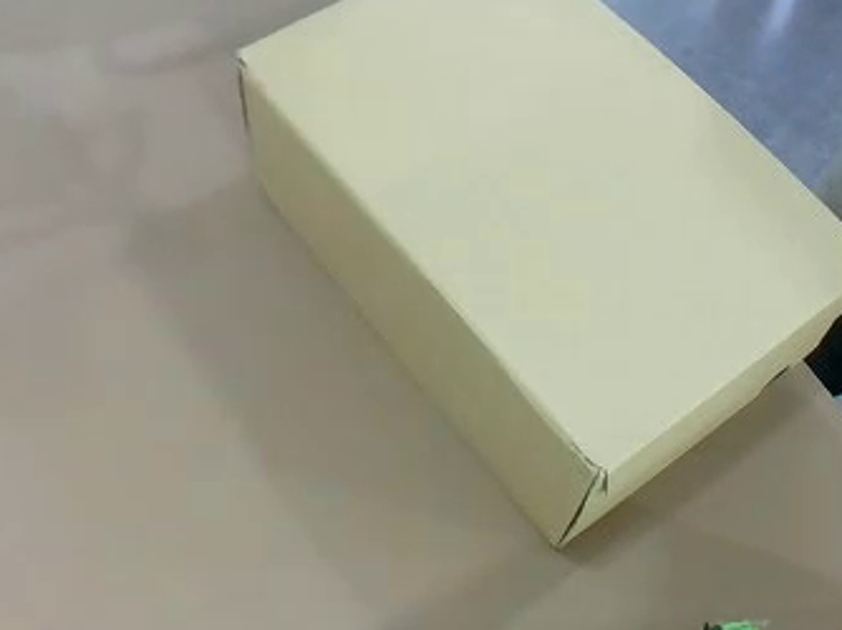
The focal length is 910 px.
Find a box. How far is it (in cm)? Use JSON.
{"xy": [578, 250], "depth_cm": 45.9}
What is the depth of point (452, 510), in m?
0.525
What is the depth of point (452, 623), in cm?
49.7
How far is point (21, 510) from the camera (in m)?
0.502
